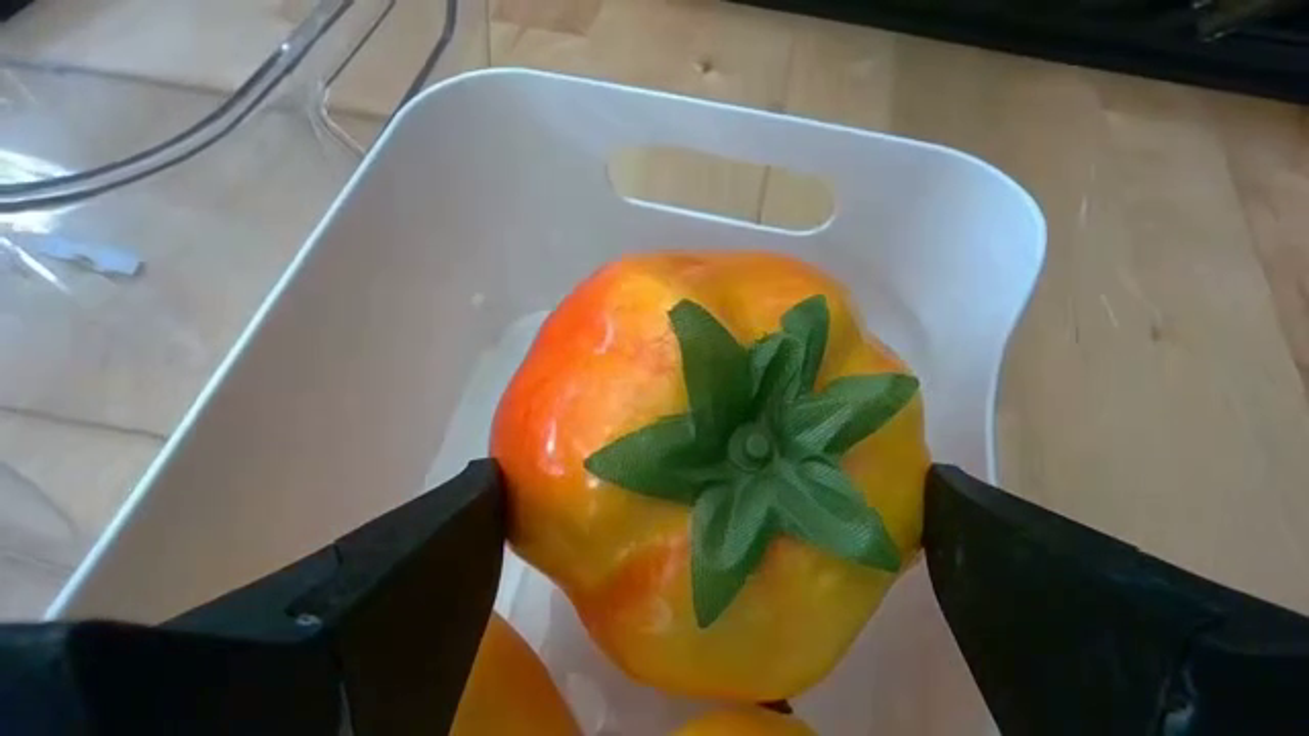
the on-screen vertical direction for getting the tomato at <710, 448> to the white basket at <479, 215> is up
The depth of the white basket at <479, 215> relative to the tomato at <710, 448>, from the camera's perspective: farther.
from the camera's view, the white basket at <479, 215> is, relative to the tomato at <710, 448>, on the left.
